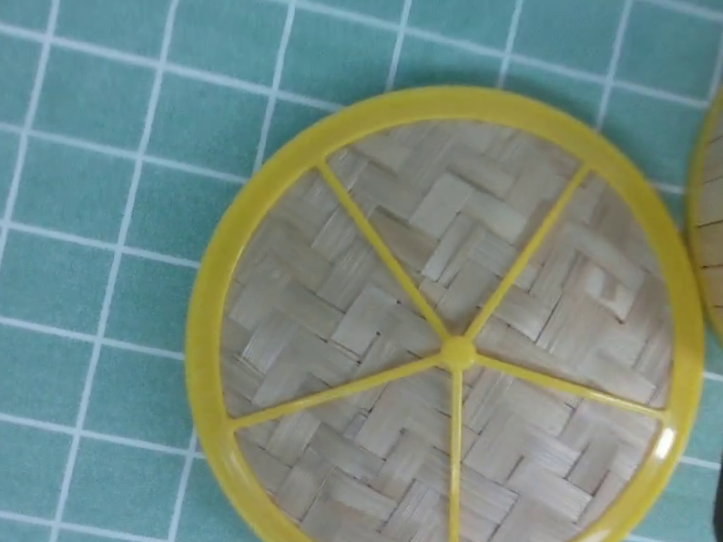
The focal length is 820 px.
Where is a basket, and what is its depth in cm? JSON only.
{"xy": [444, 309], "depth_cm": 33.8}
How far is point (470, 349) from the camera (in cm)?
33.6
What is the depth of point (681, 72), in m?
0.38
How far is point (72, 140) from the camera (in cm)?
36.0
